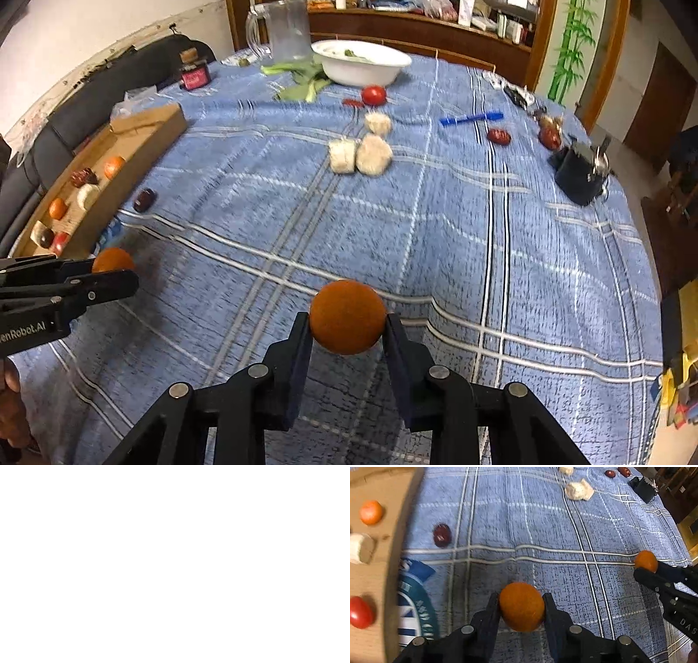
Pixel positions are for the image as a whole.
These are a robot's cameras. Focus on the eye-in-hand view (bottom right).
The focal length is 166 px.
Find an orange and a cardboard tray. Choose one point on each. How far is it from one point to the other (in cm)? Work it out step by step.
Orange: at (521, 607), depth ≈ 9.9 cm
Cardboard tray: at (395, 502), depth ≈ 17.3 cm
Offset across the image ≈ 20.4 cm
Depth offset = 17.3 - 9.9 = 7.4 cm
Straight-line distance = √(offset across the image² + depth offset²) = √(20.4² + 7.4²) = 21.7 cm
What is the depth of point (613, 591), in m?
0.178
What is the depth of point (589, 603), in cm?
16.5
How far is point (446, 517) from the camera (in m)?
0.181
